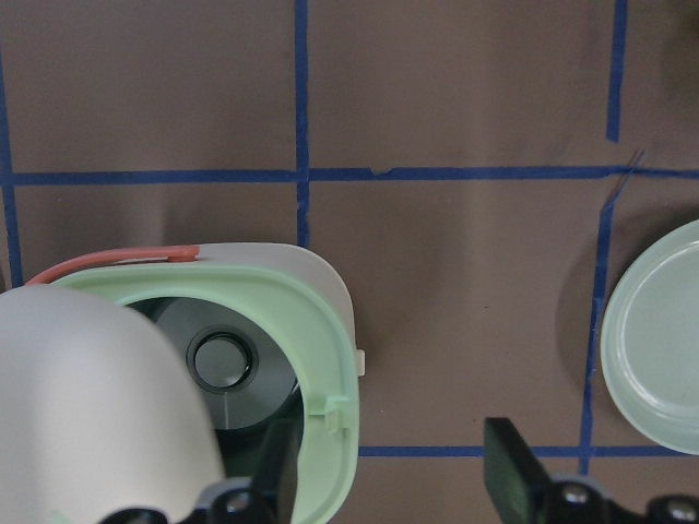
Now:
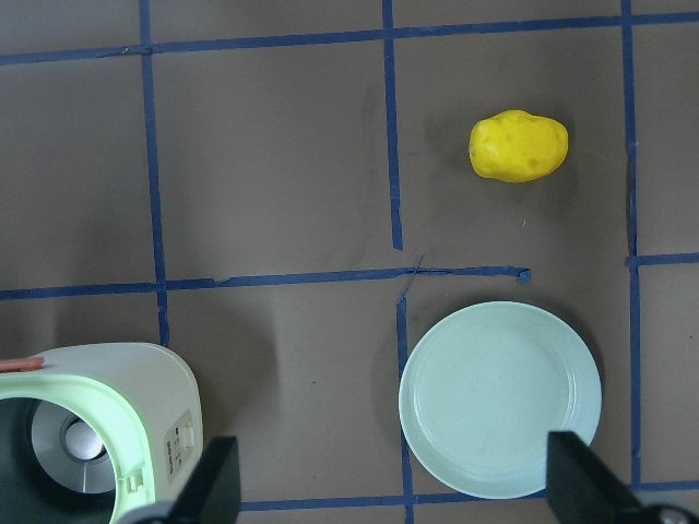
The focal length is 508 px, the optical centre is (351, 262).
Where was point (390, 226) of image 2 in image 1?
[606, 110]
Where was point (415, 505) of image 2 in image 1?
[592, 458]
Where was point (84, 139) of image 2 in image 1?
out of view
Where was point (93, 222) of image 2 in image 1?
[218, 86]
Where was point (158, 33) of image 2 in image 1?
out of view
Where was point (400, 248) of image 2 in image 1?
[615, 139]
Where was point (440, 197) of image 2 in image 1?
[675, 74]
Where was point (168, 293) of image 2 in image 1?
[311, 184]
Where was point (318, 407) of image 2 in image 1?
[489, 337]
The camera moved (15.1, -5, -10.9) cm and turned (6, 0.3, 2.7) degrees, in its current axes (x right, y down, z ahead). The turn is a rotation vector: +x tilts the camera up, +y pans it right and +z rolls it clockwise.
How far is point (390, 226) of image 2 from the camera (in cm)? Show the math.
Match in image 1: (606, 110)
Lens distortion: small
Without the rotation = (606, 110) rotated by (-6, -0.3, -2.7) degrees = (590, 155)
Disparity in x = 590 − 390 = 200 px
Pixels from centre = 590 − 351 = 239 px
Depth = (focal length × move right − pixels from centre × move ahead) ÷ disparity = (508 × 15.1 − 239 × (-10.9)) ÷ 200 = (7670.8 − (-2605.1)) ÷ 200 = 10275.9 ÷ 200 = 51.4 cm
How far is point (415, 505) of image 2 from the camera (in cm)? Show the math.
Match in image 1: (592, 458)
Lens distortion: small
Without the rotation = (592, 458) rotated by (-6, -0.3, -2.7) degrees = (611, 509)
Disparity in x = 611 − 415 = 196 px
Pixels from centre = 611 − 351 = 260 px
Depth = (focal length × move right − pixels from centre × move ahead) ÷ disparity = (508 × 15.1 − 260 × (-10.9)) ÷ 196 = (7670.8 − (-2834)) ÷ 196 = 10504.8 ÷ 196 = 53.6 cm
